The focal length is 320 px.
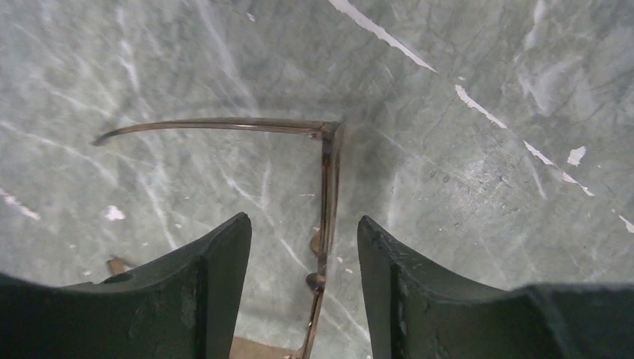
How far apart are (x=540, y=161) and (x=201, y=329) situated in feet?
0.515

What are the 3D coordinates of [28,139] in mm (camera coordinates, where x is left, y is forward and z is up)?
(183, 203, 27)

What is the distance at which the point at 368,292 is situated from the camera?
11.5cm

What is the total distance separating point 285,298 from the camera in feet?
0.678

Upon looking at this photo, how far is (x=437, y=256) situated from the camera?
17.6 cm

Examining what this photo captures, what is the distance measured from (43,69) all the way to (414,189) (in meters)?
0.219

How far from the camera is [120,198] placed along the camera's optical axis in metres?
0.205

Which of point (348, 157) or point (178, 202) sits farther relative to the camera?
point (178, 202)

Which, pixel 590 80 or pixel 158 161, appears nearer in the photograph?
pixel 590 80

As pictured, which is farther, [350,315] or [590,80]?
[350,315]

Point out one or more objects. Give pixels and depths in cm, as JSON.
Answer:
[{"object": "thin-framed sunglasses", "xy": [327, 172], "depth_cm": 17.2}, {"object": "counter", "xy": [486, 112], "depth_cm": 14.6}]

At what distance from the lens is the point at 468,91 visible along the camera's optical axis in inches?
5.70

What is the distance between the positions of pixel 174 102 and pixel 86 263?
0.486 ft

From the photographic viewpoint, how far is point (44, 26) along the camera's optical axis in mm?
174

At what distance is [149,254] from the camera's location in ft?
0.711

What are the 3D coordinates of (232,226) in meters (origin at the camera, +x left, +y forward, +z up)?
(0.031, 0.121, -0.017)

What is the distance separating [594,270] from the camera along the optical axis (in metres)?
0.161
